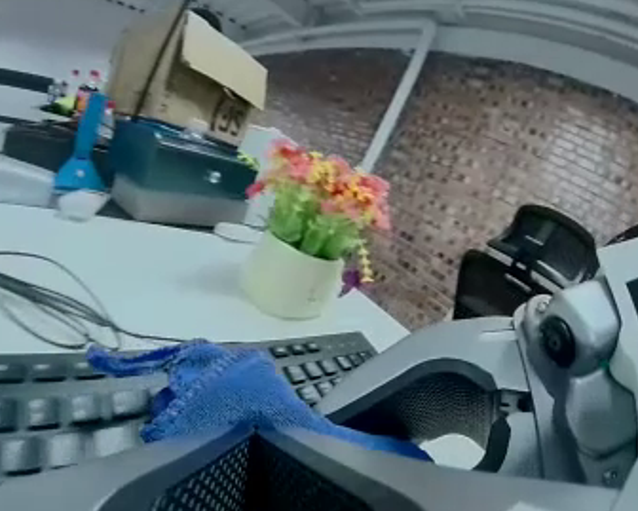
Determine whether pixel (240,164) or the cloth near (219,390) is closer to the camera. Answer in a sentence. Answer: Between pixel (240,164) and the cloth near (219,390), the one more in the foreground is the cloth near (219,390).
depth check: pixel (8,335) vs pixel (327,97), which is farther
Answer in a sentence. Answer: Comparing pixel (8,335) with pixel (327,97), the object at greater depth is pixel (327,97).
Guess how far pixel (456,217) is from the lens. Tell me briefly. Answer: Measured from the camera, pixel (456,217) is 200.6cm away.
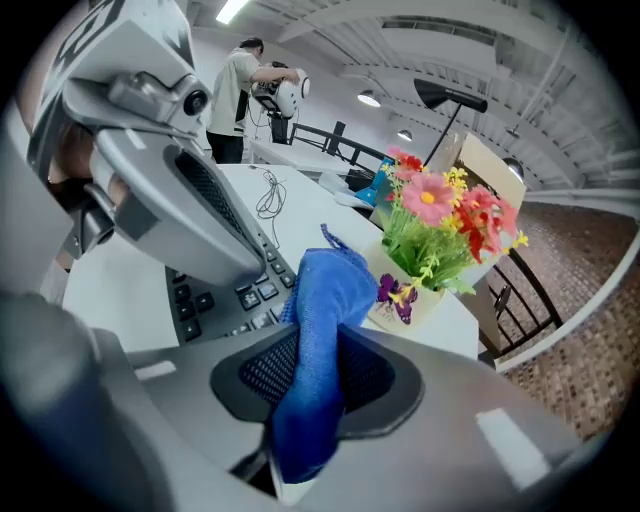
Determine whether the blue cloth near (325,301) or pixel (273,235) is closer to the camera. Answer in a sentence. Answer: Between the blue cloth near (325,301) and pixel (273,235), the one more in the foreground is the blue cloth near (325,301).
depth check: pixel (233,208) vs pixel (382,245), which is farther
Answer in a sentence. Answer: Comparing pixel (233,208) with pixel (382,245), the object at greater depth is pixel (382,245).
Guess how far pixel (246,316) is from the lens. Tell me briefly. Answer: Measured from the camera, pixel (246,316) is 11.6cm away.
